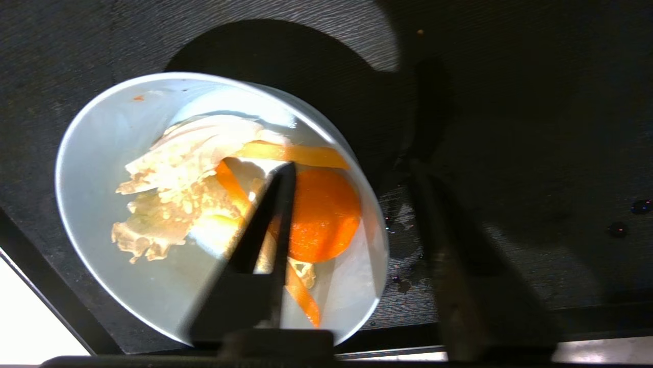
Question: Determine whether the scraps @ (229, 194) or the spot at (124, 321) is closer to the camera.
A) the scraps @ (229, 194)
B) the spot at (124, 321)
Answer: A) the scraps @ (229, 194)

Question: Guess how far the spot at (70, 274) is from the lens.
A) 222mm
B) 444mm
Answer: A) 222mm

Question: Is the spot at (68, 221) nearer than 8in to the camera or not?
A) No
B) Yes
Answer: B) Yes

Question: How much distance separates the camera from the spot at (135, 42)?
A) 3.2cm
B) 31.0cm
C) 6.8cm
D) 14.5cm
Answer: D) 14.5cm

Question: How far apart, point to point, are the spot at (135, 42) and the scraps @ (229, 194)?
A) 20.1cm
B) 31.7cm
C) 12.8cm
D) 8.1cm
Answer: D) 8.1cm

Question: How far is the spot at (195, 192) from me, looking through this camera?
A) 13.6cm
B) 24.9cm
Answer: A) 13.6cm

